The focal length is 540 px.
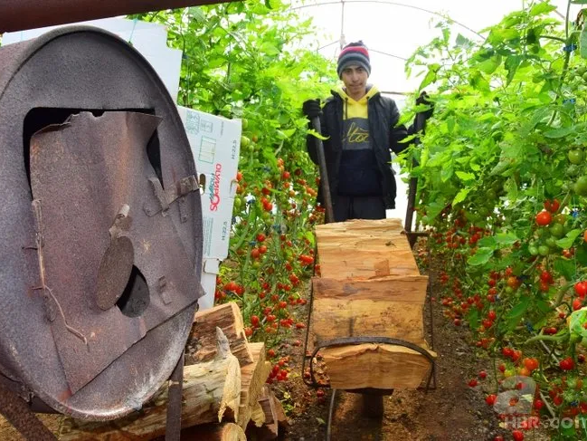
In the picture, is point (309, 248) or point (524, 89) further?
point (309, 248)

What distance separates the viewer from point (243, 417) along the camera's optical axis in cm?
200

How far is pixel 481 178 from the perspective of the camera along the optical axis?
2.89m

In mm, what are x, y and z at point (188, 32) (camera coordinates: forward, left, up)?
(2574, 500, 896)

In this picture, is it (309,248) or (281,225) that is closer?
(281,225)

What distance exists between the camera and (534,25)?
1.95 metres

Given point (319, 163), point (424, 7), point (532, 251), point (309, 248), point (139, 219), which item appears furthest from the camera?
point (424, 7)

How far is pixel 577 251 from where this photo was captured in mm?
2106

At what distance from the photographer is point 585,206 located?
2134 millimetres

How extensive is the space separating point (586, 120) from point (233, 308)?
151cm

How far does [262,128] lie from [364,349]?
146 centimetres

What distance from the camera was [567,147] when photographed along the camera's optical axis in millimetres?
2116

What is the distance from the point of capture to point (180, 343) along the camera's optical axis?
1491mm

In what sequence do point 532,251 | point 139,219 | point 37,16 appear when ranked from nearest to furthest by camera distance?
point 37,16 < point 139,219 < point 532,251

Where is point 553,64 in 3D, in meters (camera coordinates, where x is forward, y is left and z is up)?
(2.20, -1.06, 0.63)

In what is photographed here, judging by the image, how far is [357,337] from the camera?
7.33 ft

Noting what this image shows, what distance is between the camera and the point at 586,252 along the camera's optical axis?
2097mm

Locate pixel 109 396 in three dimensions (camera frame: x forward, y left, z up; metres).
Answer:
(1.18, 0.40, -0.38)

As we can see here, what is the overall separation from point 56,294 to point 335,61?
28.6ft

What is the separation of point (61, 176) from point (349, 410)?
264cm

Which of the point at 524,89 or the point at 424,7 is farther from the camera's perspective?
the point at 424,7

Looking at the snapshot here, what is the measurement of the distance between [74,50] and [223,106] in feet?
5.98

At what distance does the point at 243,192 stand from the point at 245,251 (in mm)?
700
